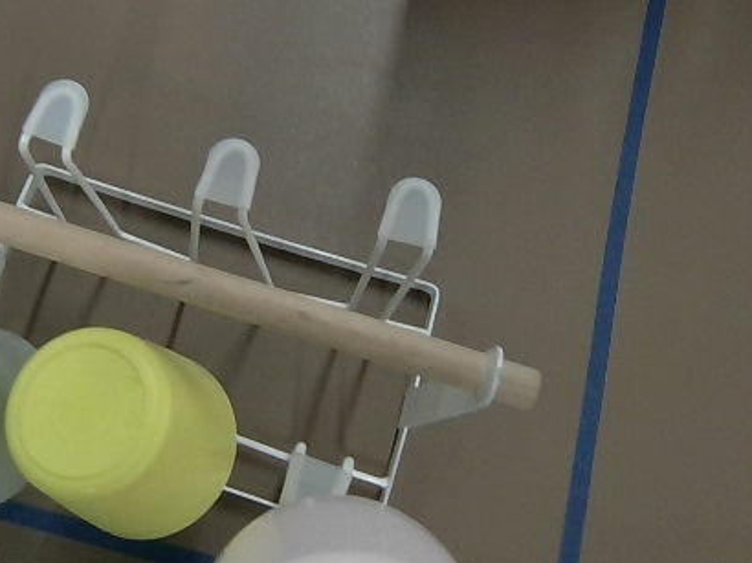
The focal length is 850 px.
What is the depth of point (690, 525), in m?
0.425
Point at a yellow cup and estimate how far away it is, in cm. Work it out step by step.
Location: (118, 424)
Edge pixels: (79, 514), (163, 347)
Size in pixels = √((163 - 79)² + (514 - 347)²) = 187 px
Real size ≈ 6.1 cm
Depth = focal length · real size / size in pixels = 850 · 6.1 / 187 = 27.7 cm
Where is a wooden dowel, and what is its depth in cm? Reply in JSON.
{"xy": [404, 351], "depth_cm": 27.2}
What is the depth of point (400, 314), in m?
0.452
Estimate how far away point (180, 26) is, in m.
0.502
